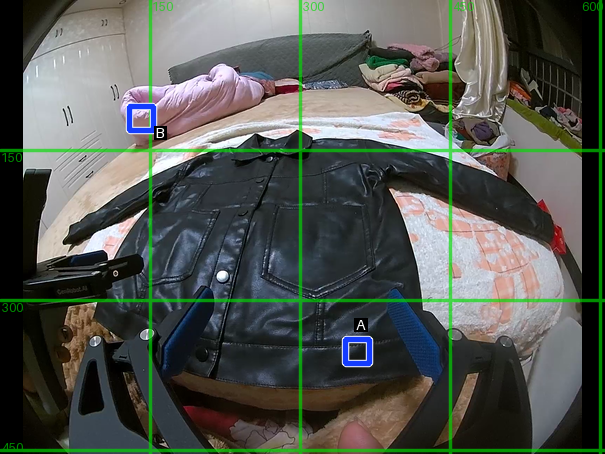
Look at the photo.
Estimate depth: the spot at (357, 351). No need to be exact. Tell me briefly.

The spot at (357, 351) sits about 157 mm away.

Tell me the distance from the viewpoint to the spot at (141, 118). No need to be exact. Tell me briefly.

It's roughly 810 mm from the lens.

